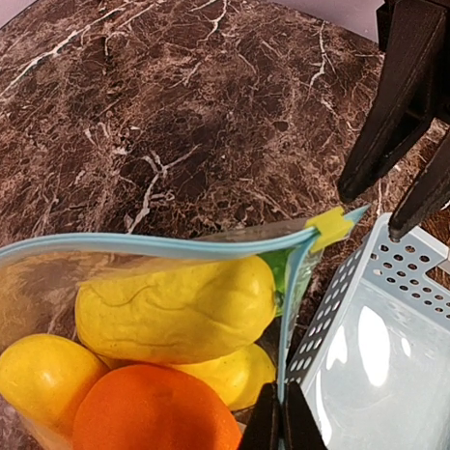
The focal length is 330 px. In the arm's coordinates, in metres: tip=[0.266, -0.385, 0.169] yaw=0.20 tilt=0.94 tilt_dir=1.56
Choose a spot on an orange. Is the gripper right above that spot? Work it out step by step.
Orange: at (143, 407)
Where the gripper would land: (245, 390)
Offset right in the picture ≈ -0.045 m
Offset up in the picture ≈ -0.007 m
Picture right, in the arm's axes = (cos(yaw), sin(yaw)) = (cos(0.20), sin(0.20)) = (0.980, 0.199)
Picture up, in the arm's axes = (-sin(yaw), cos(yaw)) = (-0.199, 0.980)
Move = offset right * picture right + offset up * picture up = -0.045 * (0.980, 0.199) + (-0.007) * (-0.199, 0.980) = (-0.043, -0.016) m
New position = tip + move = (0.266, -0.385) + (-0.043, -0.016) = (0.223, -0.401) m
Distance to move = sqrt((-0.043)^2 + (-0.016)^2) = 0.046 m
Lined up (within 0.02 m)? 0.046 >= 0.02, so no
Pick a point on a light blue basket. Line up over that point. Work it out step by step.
Light blue basket: at (401, 367)
Where the gripper would land: (245, 390)
Offset right in the picture ≈ 0.152 m
Offset up in the picture ≈ 0.009 m
Picture right, in the arm's axes = (cos(yaw), sin(yaw)) = (cos(0.20), sin(0.20)) = (0.980, 0.199)
Picture up, in the arm's axes = (-sin(yaw), cos(yaw)) = (-0.199, 0.980)
Move = offset right * picture right + offset up * picture up = 0.152 * (0.980, 0.199) + 0.009 * (-0.199, 0.980) = (0.147, 0.039) m
New position = tip + move = (0.266, -0.385) + (0.147, 0.039) = (0.413, -0.346) m
Distance to move = sqrt(0.147^2 + 0.039^2) = 0.152 m
Lined up to begin with (within 0.02 m)? 0.152 >= 0.02, so no
